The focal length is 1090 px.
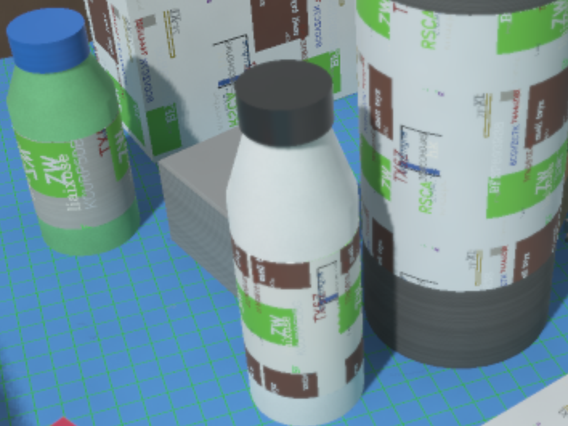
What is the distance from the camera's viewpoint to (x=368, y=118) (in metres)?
0.374

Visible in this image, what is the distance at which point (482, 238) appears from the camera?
1.233 ft

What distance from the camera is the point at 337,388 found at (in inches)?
15.37

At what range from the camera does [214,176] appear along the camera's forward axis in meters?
0.451

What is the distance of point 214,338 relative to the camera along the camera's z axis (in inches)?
17.27

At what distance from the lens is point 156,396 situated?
0.416m

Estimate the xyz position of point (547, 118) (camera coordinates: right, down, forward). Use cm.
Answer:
(8.7, -3.1, 35.5)

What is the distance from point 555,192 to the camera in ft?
1.258

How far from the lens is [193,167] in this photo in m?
0.457

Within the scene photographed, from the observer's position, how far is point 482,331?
1.324 feet
